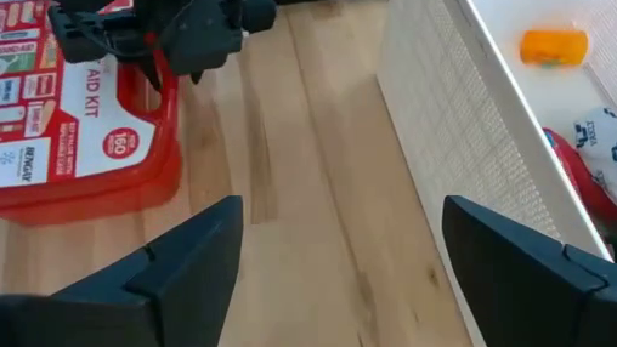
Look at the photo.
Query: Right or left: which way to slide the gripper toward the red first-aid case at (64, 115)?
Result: left
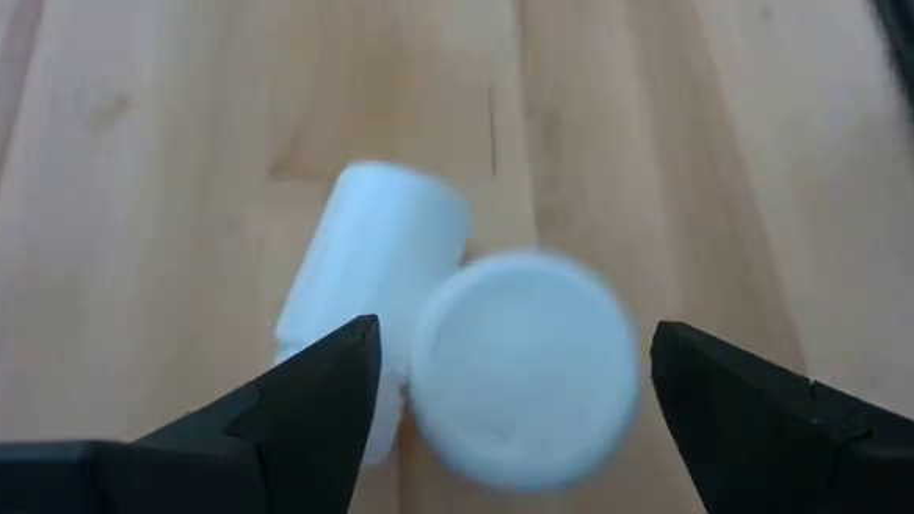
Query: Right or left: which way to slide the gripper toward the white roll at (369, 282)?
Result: left
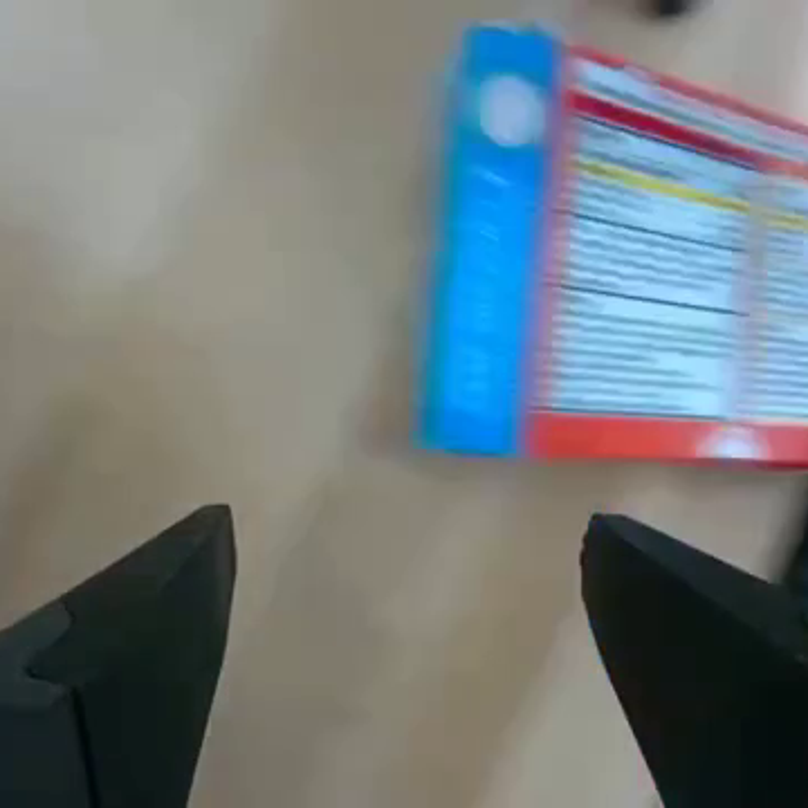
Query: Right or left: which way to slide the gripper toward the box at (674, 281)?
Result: right
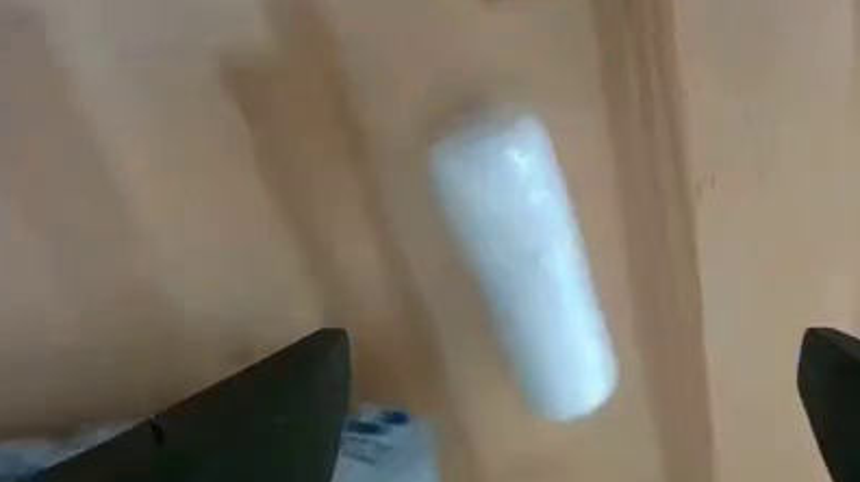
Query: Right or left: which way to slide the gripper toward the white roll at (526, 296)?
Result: left
